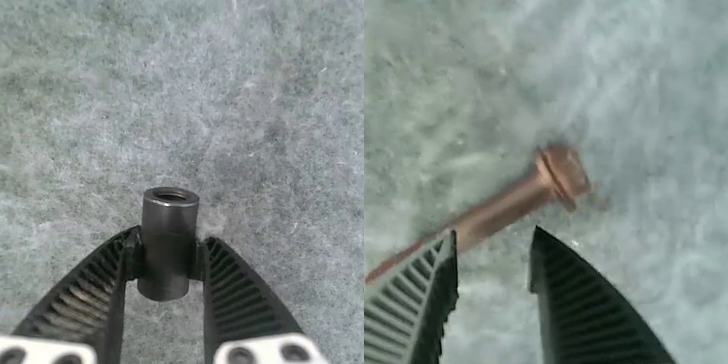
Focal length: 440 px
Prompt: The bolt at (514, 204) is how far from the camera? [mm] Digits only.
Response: 131

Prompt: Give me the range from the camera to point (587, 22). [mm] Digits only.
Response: 124

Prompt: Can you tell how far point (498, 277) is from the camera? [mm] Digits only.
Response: 137

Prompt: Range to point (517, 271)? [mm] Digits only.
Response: 137

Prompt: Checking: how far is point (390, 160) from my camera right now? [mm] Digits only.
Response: 131

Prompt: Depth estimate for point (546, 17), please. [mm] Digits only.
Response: 123

